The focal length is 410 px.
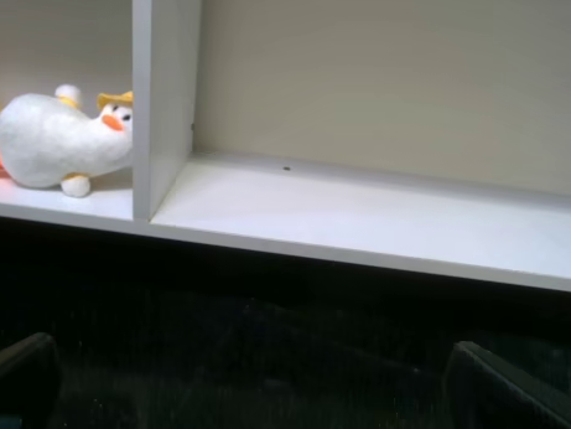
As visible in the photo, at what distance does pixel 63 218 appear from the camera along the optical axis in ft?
0.979

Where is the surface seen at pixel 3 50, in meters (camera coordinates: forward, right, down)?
(0.407, -0.300, -0.175)

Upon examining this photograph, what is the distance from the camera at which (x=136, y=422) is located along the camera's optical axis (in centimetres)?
24.4

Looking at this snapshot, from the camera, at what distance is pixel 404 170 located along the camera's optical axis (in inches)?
19.24

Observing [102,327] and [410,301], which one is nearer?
[102,327]

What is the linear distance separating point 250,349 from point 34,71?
373mm

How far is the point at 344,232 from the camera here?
0.340 meters

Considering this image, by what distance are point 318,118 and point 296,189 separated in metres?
0.106

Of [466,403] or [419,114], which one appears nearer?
[466,403]

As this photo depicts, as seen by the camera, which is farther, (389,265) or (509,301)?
(509,301)

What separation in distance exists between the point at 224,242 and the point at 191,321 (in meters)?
0.075

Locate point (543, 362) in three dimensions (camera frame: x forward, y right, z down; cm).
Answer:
(34.8, 21.3, 12.3)

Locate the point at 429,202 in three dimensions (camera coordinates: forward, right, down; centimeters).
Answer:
(42.3, 14.5, -1.2)

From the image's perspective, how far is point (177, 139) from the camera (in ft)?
1.225

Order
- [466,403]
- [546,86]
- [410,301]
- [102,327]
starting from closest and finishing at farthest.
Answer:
[466,403], [102,327], [410,301], [546,86]

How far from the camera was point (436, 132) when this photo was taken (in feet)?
1.559

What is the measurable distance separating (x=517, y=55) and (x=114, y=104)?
40.9cm

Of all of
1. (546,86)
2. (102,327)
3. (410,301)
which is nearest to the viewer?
(102,327)

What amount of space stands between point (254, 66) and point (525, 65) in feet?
0.944

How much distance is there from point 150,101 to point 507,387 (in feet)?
0.863

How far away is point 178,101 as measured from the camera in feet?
1.185

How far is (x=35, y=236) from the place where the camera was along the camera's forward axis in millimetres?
392

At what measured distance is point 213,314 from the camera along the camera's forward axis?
342 millimetres
